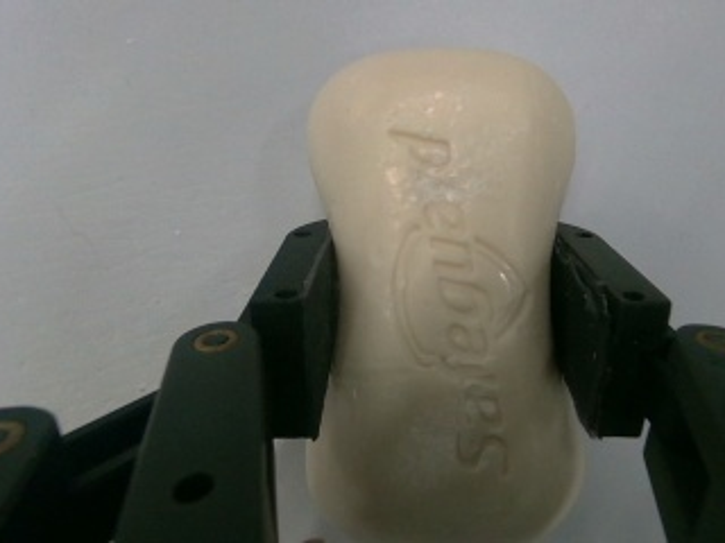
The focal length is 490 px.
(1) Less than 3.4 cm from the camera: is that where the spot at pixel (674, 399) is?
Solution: nope
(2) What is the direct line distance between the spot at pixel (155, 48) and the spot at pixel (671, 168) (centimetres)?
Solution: about 12.5 cm
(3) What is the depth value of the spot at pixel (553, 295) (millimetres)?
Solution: about 83 mm
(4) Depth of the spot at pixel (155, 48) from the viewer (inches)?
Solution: about 4.7 in
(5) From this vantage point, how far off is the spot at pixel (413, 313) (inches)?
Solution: about 2.9 in
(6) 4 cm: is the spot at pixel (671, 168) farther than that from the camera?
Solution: yep
